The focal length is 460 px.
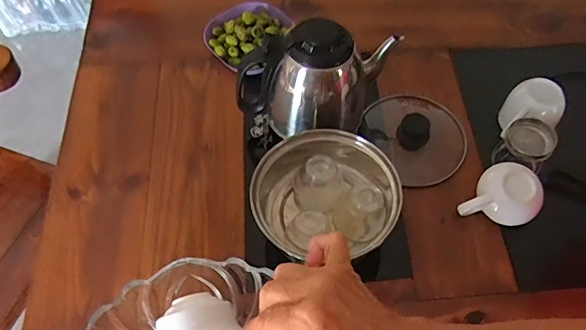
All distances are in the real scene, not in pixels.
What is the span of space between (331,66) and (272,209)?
182 mm

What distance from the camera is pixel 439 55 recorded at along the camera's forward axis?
0.706 meters

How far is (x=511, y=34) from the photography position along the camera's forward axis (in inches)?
29.02

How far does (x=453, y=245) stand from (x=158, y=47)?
20.79 inches

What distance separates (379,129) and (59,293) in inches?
18.36

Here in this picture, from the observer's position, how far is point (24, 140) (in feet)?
5.071

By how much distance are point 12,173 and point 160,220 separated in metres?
0.583

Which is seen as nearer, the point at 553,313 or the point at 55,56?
the point at 553,313

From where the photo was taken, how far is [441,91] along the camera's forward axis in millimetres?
672

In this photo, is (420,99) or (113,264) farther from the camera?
(420,99)

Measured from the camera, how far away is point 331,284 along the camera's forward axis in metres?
0.289

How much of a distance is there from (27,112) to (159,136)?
3.824 ft

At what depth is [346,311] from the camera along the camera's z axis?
278 millimetres

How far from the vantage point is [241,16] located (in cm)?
72.4

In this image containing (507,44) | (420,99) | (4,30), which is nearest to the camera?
(420,99)

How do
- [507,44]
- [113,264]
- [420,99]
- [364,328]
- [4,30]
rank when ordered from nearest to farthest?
[364,328] → [113,264] → [420,99] → [507,44] → [4,30]

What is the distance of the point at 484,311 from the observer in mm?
502

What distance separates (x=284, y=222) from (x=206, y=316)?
0.515 ft

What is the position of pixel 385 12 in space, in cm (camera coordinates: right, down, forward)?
(15.5, -25.3, 77.2)

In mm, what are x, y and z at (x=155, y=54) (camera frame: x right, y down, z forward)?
(-209, -167, 737)

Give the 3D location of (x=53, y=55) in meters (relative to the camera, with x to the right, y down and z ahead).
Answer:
(-0.887, -0.403, 1.817)

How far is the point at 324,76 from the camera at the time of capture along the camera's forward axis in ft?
1.827

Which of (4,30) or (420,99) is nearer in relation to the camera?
(420,99)
